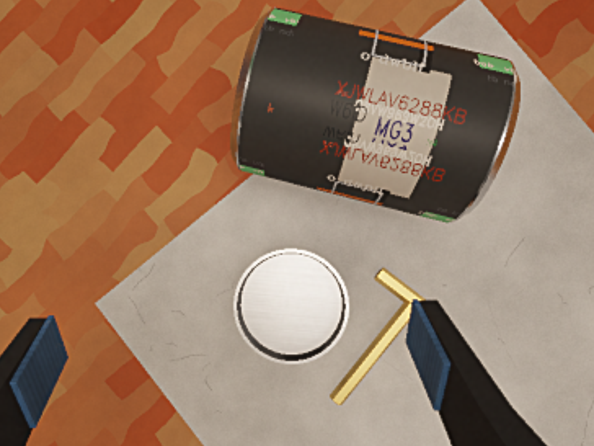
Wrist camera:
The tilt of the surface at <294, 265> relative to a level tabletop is 0 degrees.
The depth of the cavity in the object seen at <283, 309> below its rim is 0.013 metres.
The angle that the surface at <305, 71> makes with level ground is 2 degrees.
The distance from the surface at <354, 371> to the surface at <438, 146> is 0.125 metres.
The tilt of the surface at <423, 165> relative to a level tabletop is 36 degrees.
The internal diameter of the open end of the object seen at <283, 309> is 0.057 metres.
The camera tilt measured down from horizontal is 86 degrees.
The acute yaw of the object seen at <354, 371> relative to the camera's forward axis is 41 degrees.
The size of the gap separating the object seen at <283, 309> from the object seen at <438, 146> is 0.033 metres.
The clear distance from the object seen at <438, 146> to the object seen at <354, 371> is 0.035 metres.
